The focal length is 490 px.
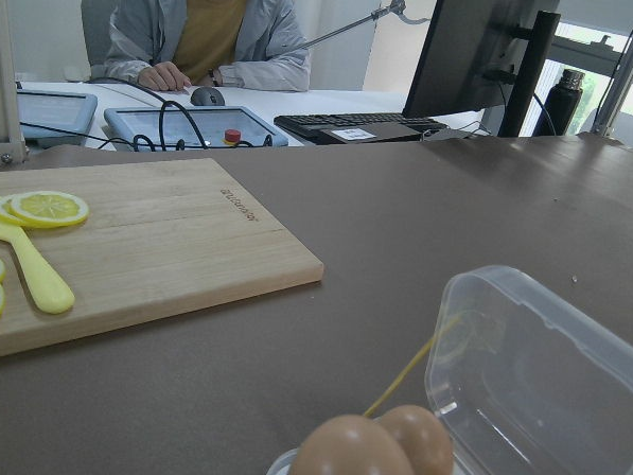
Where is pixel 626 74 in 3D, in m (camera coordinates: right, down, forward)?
(0.672, -0.354, 1.071)

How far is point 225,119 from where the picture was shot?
1.007 meters

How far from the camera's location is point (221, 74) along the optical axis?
136.4cm

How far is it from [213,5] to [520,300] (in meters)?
1.421

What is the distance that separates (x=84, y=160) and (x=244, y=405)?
1.219ft

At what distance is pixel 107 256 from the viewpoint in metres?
0.374

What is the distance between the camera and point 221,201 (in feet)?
1.592

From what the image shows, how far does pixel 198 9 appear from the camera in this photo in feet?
4.554

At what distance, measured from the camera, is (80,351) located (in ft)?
1.010

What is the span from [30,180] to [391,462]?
436 millimetres

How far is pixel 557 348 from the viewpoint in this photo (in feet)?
0.637

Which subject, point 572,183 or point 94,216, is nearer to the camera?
point 94,216

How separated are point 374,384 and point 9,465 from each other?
0.689 ft

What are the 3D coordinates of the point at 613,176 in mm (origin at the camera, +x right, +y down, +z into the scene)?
(524, -108, 872)

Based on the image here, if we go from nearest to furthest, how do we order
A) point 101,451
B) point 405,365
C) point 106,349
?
point 101,451
point 106,349
point 405,365

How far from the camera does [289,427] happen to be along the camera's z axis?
0.939ft

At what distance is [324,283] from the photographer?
1.387 ft

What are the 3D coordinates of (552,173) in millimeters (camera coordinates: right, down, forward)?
(395, -107, 827)

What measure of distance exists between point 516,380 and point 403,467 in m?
0.105

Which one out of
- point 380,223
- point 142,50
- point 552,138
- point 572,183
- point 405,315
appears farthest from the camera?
point 142,50

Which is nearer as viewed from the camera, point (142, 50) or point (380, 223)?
point (380, 223)

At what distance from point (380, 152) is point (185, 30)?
3.040 feet
